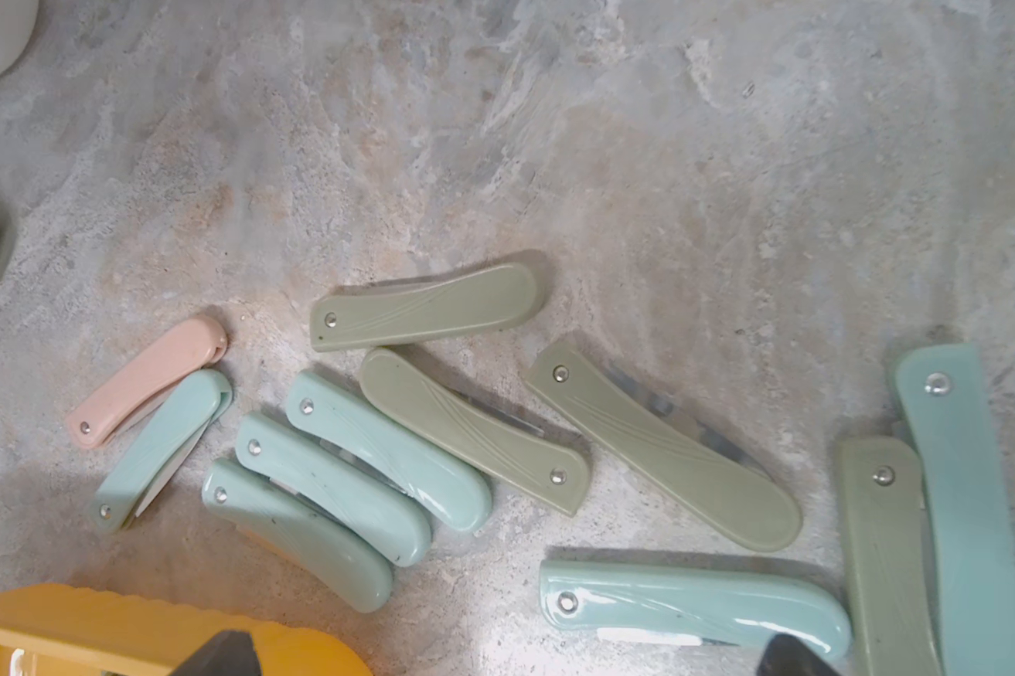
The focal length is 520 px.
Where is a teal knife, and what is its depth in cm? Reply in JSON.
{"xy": [635, 602], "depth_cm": 17.6}
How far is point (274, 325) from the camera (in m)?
0.24
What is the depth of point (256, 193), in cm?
24.4
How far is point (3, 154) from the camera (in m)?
0.30
